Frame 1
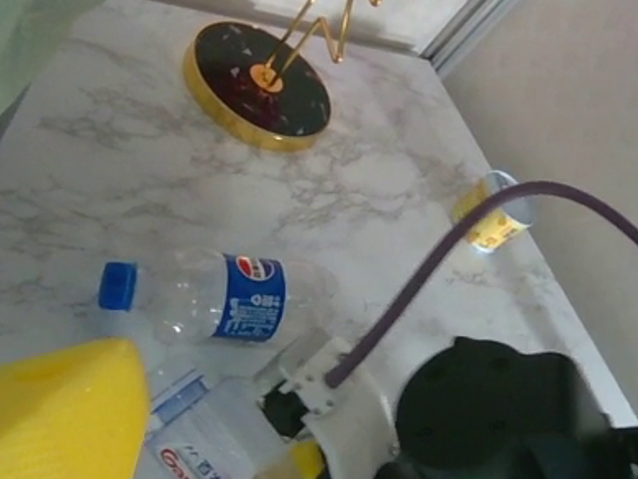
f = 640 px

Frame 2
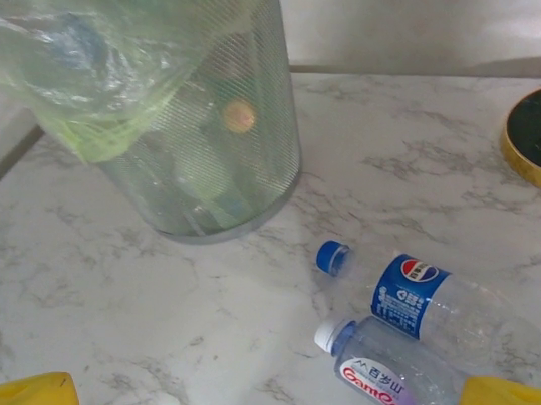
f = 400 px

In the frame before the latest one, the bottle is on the left.
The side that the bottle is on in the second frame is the right.
